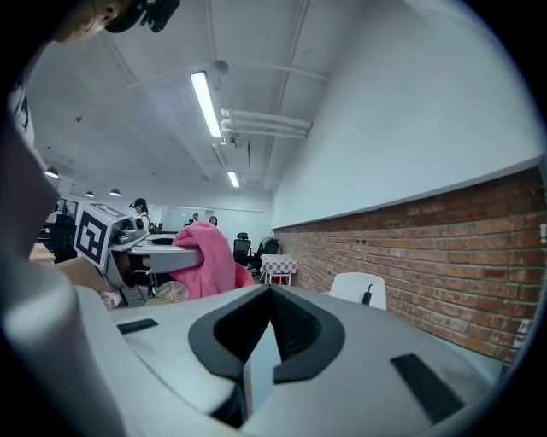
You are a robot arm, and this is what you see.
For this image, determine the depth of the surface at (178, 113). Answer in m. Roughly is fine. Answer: 1.7 m
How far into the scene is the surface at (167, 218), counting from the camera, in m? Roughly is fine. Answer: 4.6 m
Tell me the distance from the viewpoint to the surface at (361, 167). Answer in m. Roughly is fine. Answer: 0.7 m
